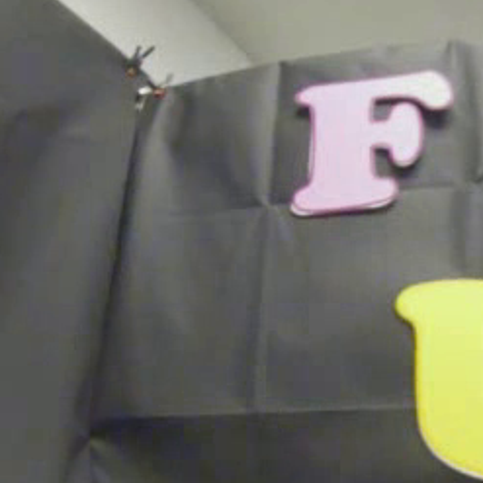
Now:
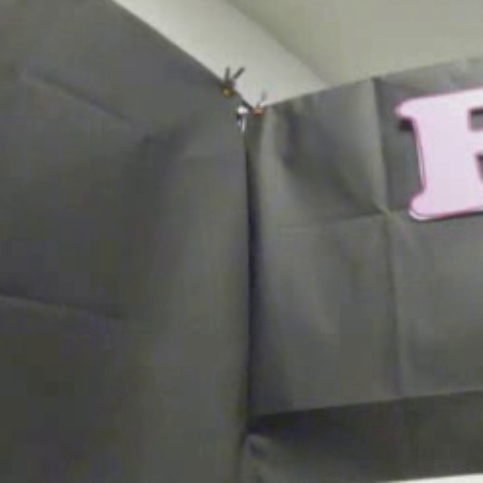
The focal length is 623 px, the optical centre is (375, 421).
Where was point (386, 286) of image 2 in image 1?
[253, 286]
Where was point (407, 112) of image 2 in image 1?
[307, 98]
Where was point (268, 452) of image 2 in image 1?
[108, 460]
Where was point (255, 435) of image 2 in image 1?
[96, 439]
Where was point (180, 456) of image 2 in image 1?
[8, 458]
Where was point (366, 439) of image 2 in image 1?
[208, 455]
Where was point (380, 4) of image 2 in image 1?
[333, 2]
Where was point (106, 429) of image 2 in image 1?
out of view
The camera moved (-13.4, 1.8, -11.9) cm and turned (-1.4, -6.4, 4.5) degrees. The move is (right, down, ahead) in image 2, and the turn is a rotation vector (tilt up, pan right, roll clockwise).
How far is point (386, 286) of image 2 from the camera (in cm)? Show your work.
In image 1: (253, 286)
Lens distortion: too large to triangulate
Estimated depth ≈ 114.3 cm
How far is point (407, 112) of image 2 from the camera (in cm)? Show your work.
In image 1: (307, 98)
Lens distortion: too large to triangulate
Estimated depth ≈ 119.1 cm
